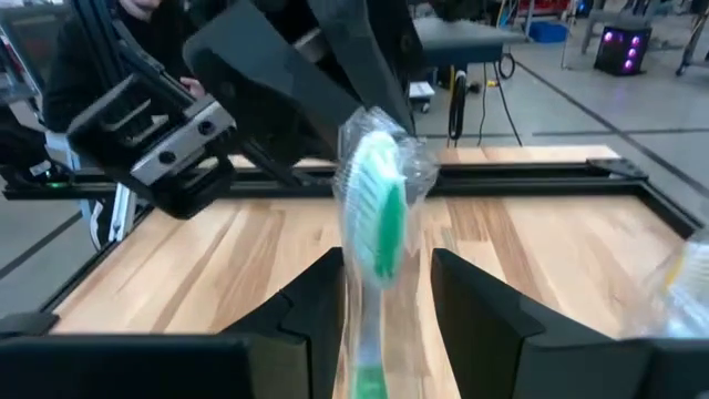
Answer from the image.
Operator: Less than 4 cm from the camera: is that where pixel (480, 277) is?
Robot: No.
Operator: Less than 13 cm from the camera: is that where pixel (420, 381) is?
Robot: No.
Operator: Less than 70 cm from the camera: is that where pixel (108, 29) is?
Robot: Yes.
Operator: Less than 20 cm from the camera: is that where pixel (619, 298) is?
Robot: No.
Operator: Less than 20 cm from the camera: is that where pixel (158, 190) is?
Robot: Yes.
